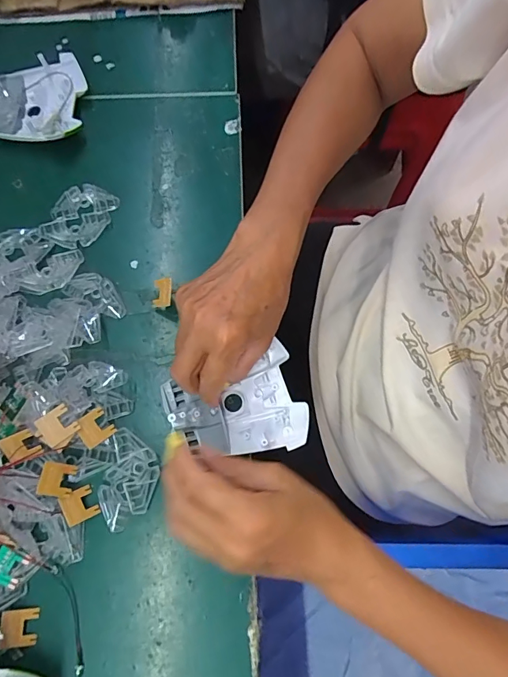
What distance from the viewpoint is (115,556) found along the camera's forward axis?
12.41 inches

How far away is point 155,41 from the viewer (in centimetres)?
49.2

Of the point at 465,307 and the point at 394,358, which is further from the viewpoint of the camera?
the point at 394,358

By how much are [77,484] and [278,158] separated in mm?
308

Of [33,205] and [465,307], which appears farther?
[33,205]

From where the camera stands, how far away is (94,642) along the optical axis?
293mm

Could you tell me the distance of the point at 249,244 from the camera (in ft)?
1.022

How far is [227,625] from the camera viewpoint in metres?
0.302

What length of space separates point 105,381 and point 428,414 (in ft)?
0.956

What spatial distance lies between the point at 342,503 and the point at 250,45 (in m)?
0.731

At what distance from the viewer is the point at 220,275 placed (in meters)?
0.307

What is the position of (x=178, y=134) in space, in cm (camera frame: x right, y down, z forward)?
(-8.0, -21.3, 44.5)

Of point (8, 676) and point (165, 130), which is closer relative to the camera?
point (8, 676)

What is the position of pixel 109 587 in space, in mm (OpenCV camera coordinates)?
(-112, 194, 308)

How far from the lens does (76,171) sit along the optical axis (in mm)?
414

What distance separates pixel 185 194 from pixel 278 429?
25.2cm

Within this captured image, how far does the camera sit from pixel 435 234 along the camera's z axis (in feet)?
0.982

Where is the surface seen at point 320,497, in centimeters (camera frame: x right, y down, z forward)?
(4.6, 11.0, 28.5)

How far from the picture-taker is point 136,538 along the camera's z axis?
1.050 feet

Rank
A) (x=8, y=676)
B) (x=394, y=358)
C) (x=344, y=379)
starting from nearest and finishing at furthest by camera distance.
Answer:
1. (x=8, y=676)
2. (x=394, y=358)
3. (x=344, y=379)

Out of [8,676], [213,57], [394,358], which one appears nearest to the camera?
[8,676]

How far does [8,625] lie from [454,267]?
0.411 meters

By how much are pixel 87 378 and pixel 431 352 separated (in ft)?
0.950
